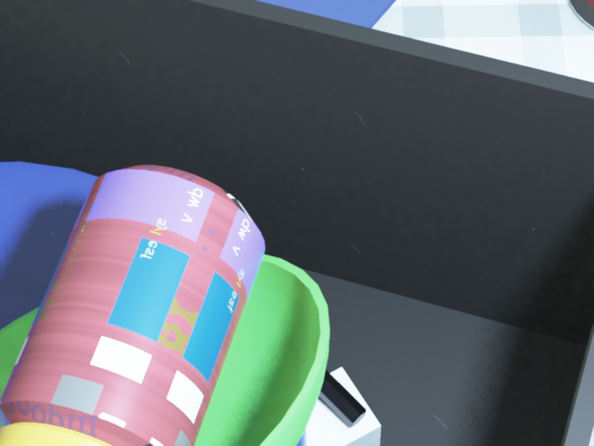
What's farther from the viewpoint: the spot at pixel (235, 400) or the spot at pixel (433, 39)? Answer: The spot at pixel (433, 39) is more distant.
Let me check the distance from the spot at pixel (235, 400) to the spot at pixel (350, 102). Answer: Around 120 mm, point to point.
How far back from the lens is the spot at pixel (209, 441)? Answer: Estimated at 574 mm.
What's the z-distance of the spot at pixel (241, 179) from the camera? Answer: Somewhere near 694 mm.
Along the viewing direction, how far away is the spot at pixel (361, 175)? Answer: Close to 664 mm.
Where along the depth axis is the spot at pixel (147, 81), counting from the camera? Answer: It's about 657 mm away.
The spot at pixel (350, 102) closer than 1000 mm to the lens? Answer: yes
